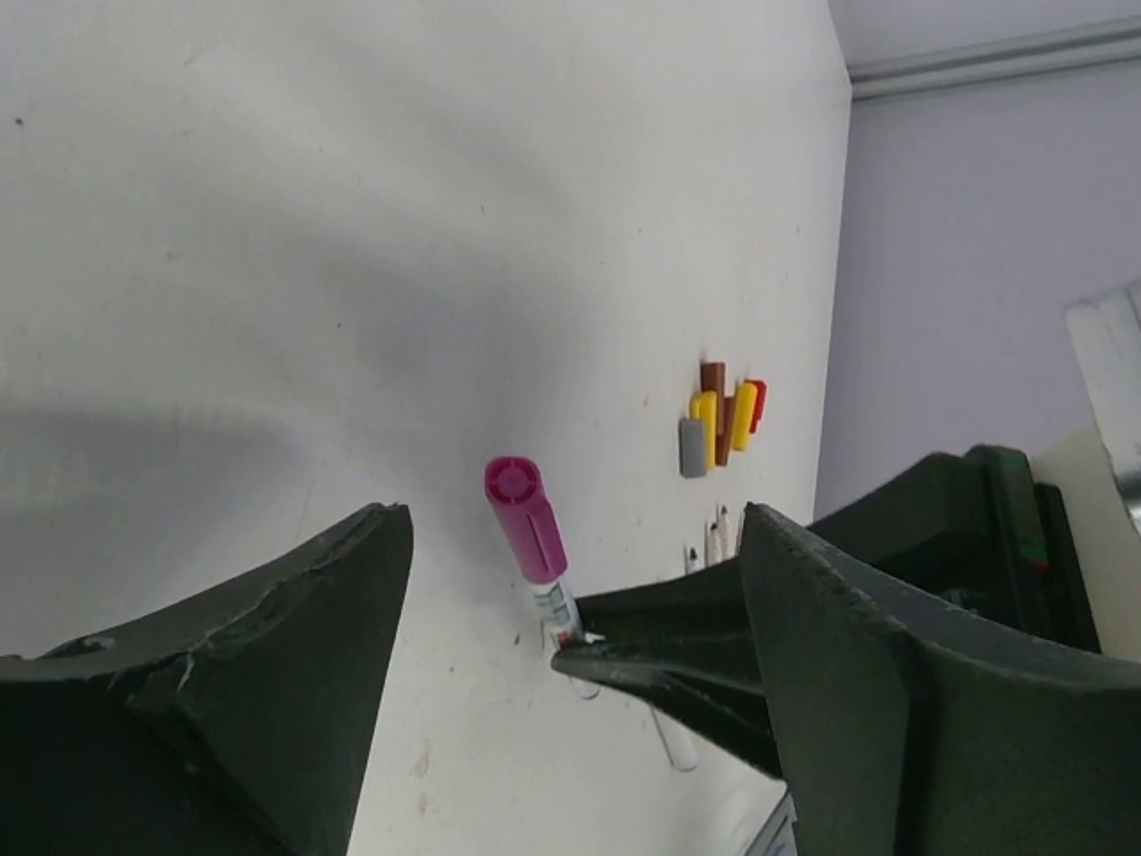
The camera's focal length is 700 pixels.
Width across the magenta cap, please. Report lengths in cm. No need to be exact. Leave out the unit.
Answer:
1
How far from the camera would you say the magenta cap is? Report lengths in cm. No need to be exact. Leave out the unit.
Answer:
14
